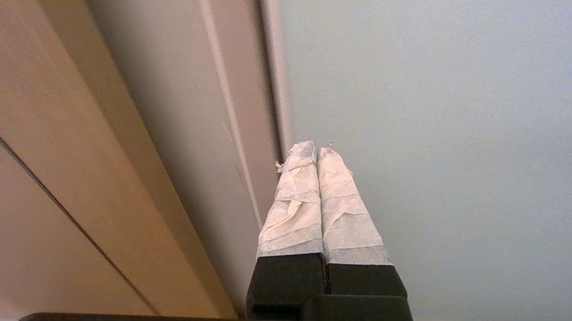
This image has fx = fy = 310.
Checking the surface at (223, 212) against the surface at (266, 128), the farther from the camera turns out to be the surface at (223, 212).
The depth of the surface at (216, 171) is 490 mm.
The distance from the camera to the surface at (248, 172) is 483 mm.
